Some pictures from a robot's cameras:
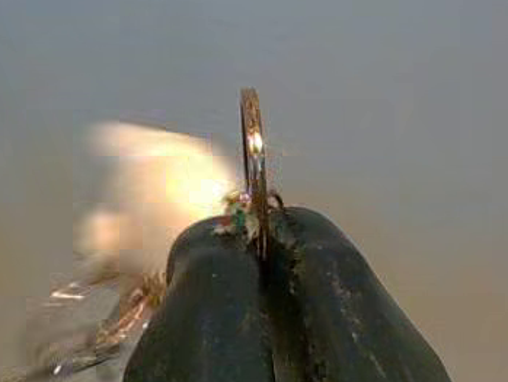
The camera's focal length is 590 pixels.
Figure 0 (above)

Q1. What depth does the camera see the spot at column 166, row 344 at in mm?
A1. 63 millimetres

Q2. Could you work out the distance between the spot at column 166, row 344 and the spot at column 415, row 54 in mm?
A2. 123 millimetres

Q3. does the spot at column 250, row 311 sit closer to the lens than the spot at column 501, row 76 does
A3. yes

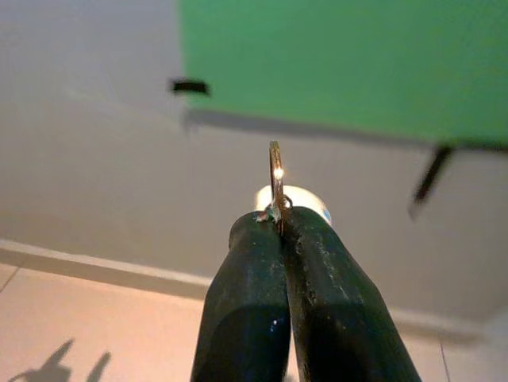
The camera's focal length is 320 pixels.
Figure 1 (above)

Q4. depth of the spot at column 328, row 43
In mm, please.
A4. 313 millimetres

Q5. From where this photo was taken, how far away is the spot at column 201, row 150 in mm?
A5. 443 millimetres

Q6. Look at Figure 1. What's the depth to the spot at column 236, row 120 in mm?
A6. 395 millimetres

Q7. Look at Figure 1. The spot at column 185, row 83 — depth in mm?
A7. 368 millimetres

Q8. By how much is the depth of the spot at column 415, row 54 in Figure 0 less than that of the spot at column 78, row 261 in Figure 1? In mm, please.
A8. 591 millimetres

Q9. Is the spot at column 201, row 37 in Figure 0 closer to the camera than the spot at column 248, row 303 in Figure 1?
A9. no

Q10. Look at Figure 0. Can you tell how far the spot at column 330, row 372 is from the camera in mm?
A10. 63 millimetres

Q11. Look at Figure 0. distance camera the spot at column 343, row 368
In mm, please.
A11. 62 millimetres

